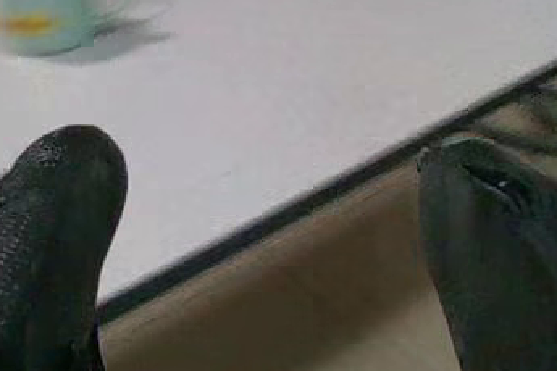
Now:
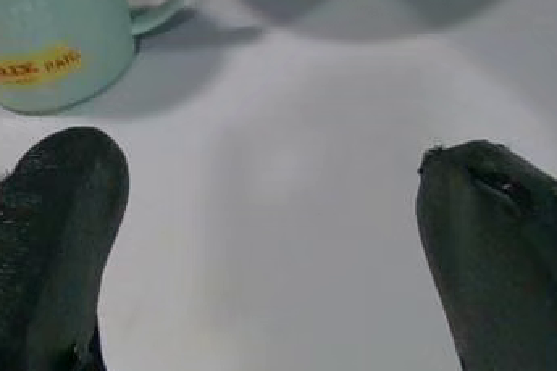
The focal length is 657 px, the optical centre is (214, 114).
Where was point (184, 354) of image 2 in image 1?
hidden
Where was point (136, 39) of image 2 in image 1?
[109, 33]
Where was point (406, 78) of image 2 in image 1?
[244, 74]
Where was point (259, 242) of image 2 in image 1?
[102, 127]
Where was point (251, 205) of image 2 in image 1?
[111, 112]
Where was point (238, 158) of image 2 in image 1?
[121, 93]
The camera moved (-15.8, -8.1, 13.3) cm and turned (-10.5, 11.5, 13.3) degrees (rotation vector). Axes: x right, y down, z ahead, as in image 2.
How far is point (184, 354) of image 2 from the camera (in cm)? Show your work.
Match in image 1: hidden, so can't triangulate
Depth ~ 20.1 cm
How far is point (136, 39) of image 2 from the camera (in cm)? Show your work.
Match in image 1: (109, 33)
Lens distortion: small
Corrected for the turn = (109, 33) rotated by (10.5, -11.5, -13.3) degrees = (-72, -56)
Disparity in x = -72 - 136 = -208 px
Pixels from centre = -72 - 214 = -286 px
Depth = (focal length * move right - pixels from centre * move ahead) / disparity = (657 * (-15.8) - (-286) * 13.3) / (-208) = (-10380.6 - (-3803.8)) / (-208) = -6576.8 / (-208) = 31.6 cm
